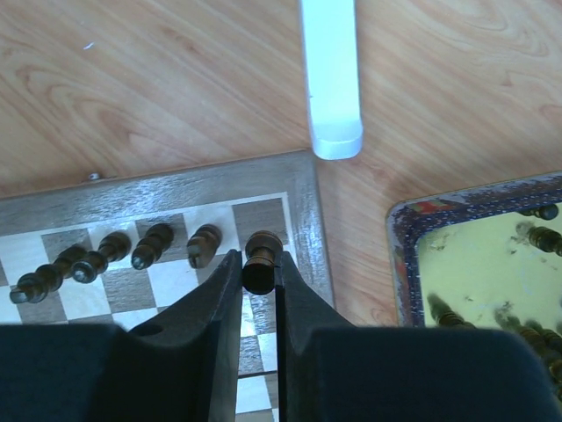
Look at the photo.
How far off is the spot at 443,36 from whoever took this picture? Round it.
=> Approximately 0.23 metres.
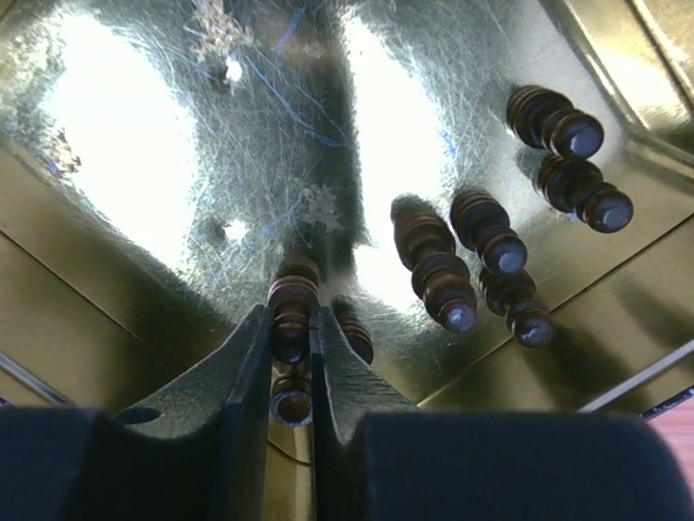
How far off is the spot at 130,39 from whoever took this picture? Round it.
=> Approximately 0.13 metres.
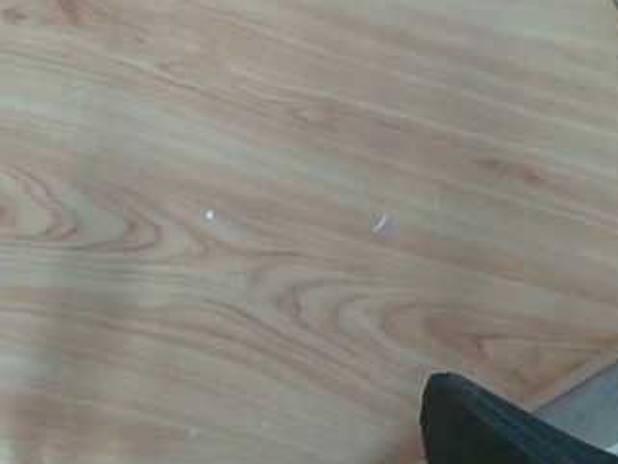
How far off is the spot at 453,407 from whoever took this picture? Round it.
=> Approximately 0.13 metres.
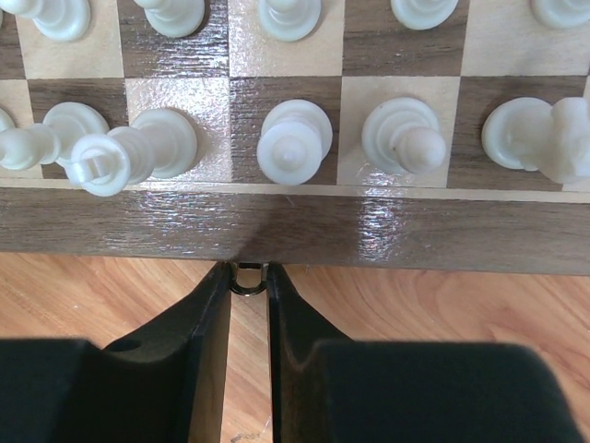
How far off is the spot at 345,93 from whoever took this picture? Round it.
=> Approximately 0.11 metres.
